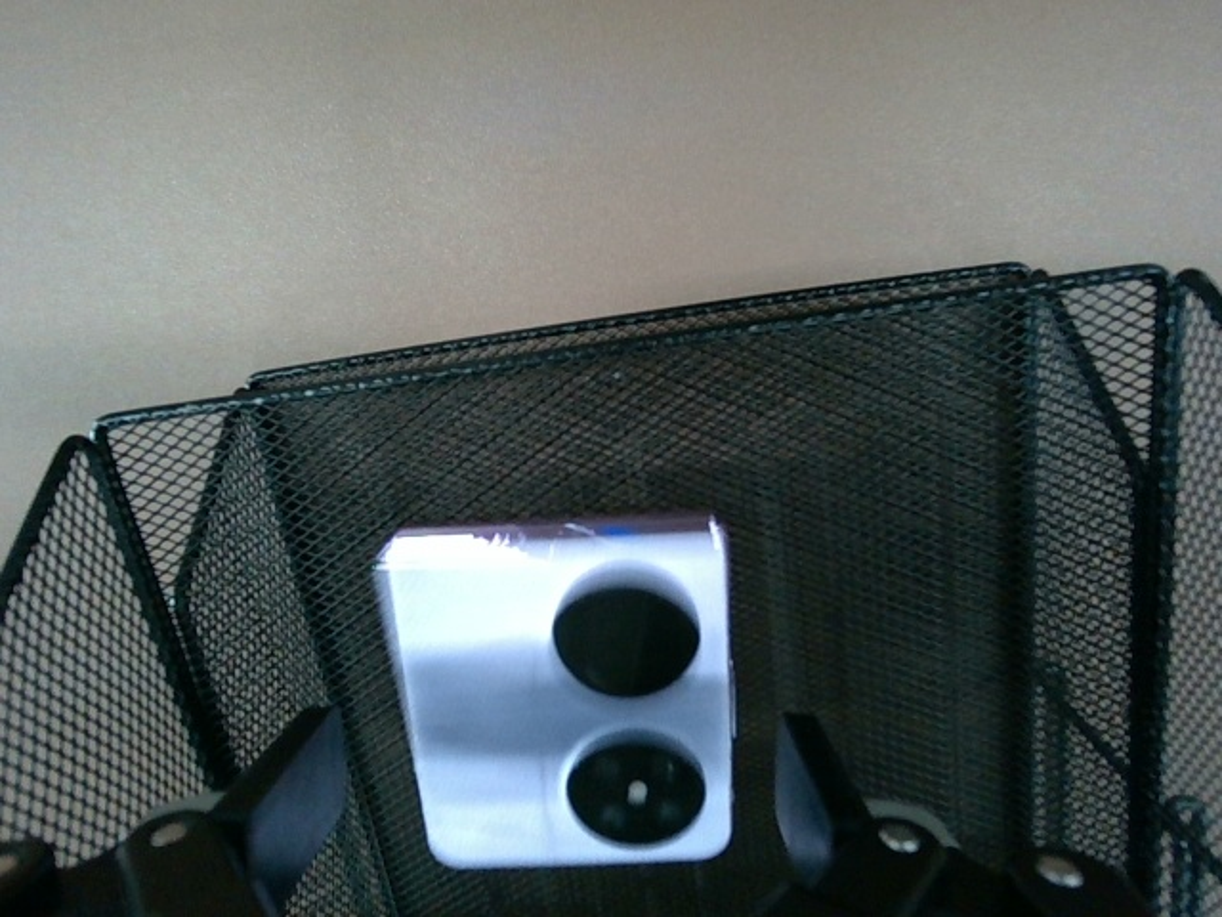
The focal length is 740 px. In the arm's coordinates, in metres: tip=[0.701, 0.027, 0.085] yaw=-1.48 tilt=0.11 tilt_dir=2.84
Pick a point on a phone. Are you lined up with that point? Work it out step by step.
Phone: at (485, 719)
Spot straight below the gripper: (567, 730)
Error right in the image: about -0.018 m
Error up in the image: about 0.003 m
Image right, in the arm's axes = (cos(yaw), sin(yaw)) = (cos(-1.48), sin(-1.48)) = (0.091, -0.996)
Image up, in the arm's axes = (-sin(yaw), cos(yaw)) = (0.996, 0.091)
Move = error right * image right + error up * image up = -0.018 * (0.091, -0.996) + 0.003 * (0.996, 0.091) = (0.001, 0.018) m
New position = tip + move = (0.701, 0.027) + (0.001, 0.018) = (0.702, 0.045) m
Length of the move = sqrt(0.001^2 + 0.018^2) = 0.018 m
Lined up (within 0.02 m)? 0.018 < 0.02, so yes
